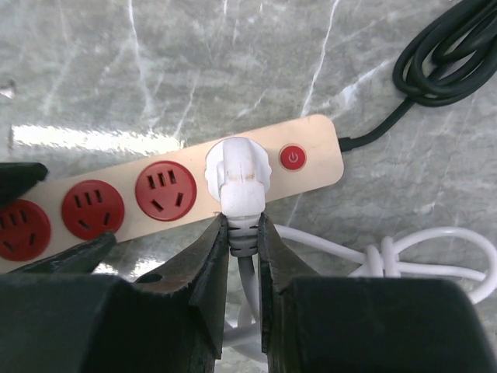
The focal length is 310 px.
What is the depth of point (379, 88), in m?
0.222
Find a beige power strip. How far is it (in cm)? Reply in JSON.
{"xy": [311, 134], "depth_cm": 19.1}
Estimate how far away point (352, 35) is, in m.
0.219
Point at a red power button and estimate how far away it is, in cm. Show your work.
Location: (292, 158)
Edges: (279, 158), (305, 158)
Size in the image = 305 - 279 = 26 px
Real size: about 1.6 cm
Depth = focal length * real size / size in the image = 310 * 1.6 / 26 = 19.1 cm
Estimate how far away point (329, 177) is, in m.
0.193
